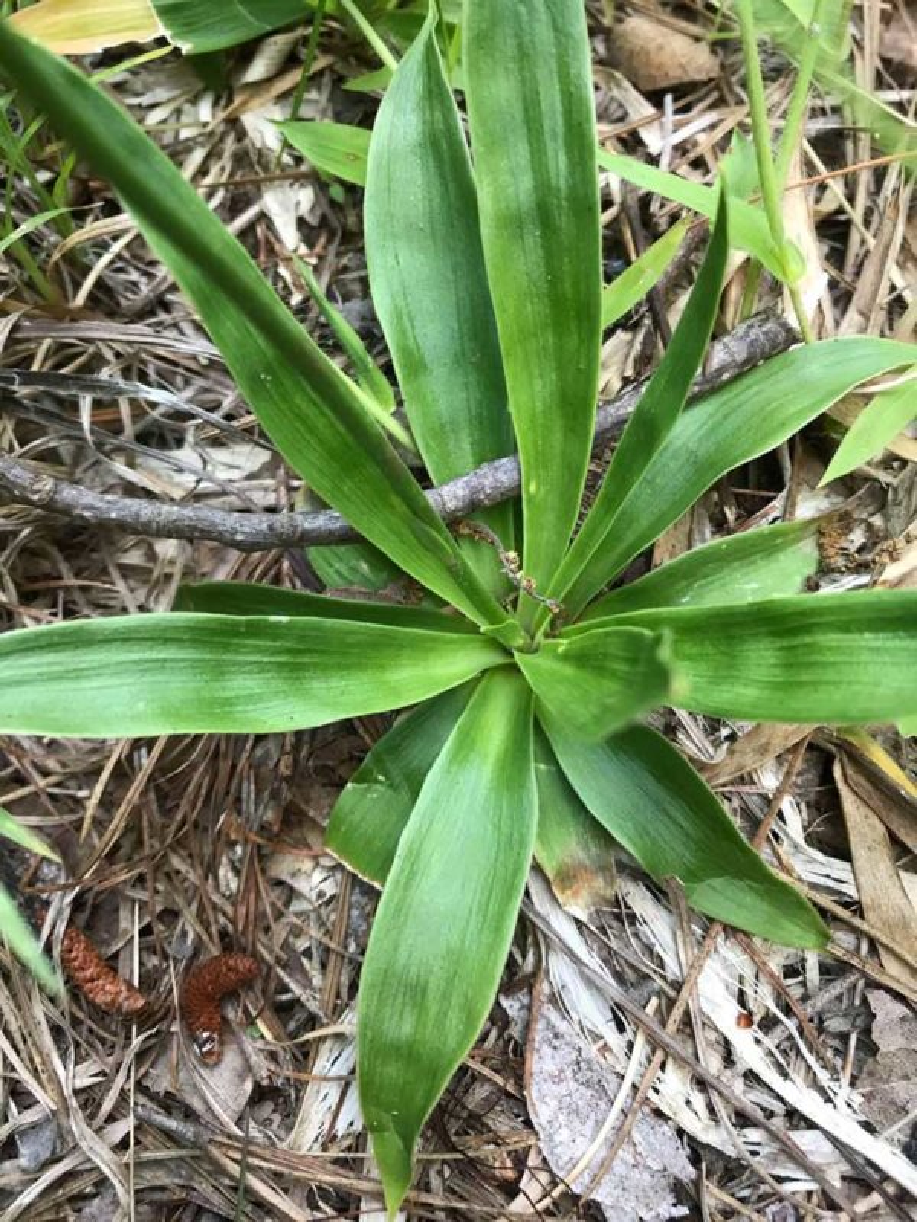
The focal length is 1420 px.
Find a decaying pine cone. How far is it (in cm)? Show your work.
Pixel: (210, 999)
Edges: (194, 1050), (230, 953)
Size in pixels = sqrt((230 - 194)^2 + (1050 - 953)^2) = 103 px
Physical size: about 2.2 cm
Depth = focal length * physical size / size in pixels = 1420 * 2.2 / 103 = 30.3 cm
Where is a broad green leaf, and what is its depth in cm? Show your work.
Pixel: (437, 283)
Edges: (424, 26), (483, 581)
Size in pixels = sqrt((483 - 424)^2 + (581 - 26)^2) = 558 px
Physical size: about 11.8 cm
Depth = focal length * physical size / size in pixels = 1420 * 11.8 / 558 = 30.0 cm
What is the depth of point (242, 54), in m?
0.36
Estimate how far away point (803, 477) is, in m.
0.32
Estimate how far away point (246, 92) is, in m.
0.36
